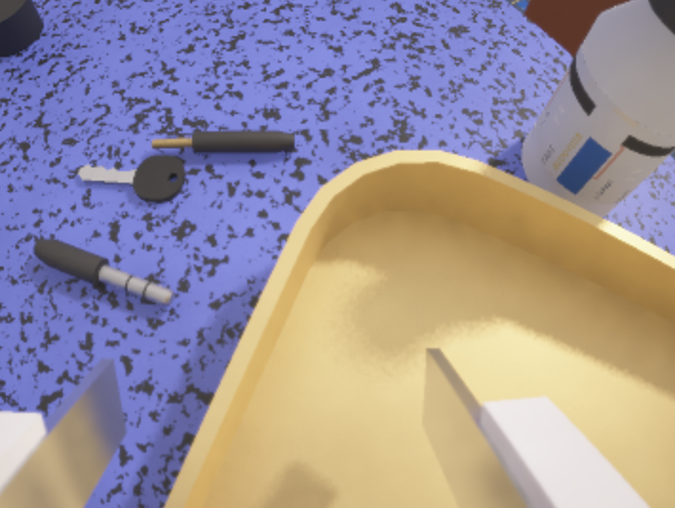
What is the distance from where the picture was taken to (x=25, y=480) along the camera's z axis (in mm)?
73

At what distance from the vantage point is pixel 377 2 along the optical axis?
0.814ft

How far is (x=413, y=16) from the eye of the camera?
246mm

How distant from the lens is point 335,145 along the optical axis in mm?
208

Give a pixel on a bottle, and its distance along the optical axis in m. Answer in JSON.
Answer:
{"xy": [632, 90], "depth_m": 0.138}

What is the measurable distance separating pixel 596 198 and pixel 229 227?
0.144m

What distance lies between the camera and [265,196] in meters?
0.196

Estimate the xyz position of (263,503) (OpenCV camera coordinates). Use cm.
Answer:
(-2.3, 7.9, 14.8)

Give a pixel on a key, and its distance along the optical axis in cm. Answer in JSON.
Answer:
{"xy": [143, 177], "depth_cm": 19.2}

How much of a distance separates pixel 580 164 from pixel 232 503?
0.561ft

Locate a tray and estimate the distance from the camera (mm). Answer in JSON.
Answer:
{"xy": [364, 480], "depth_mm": 154}

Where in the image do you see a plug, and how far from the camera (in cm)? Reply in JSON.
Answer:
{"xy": [97, 271], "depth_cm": 17.0}

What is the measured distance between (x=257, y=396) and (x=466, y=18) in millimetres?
216

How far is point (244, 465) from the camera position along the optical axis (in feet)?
0.502

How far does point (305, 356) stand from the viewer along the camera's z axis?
169mm

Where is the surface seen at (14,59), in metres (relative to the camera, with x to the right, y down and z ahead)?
(-0.169, -0.109, 0.223)

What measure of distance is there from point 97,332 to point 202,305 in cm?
4.0

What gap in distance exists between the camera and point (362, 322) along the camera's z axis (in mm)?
175
